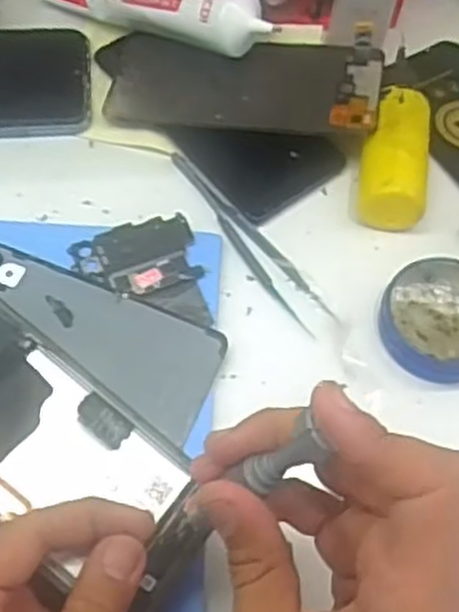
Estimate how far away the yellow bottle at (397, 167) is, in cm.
43.9
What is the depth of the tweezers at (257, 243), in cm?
42.9
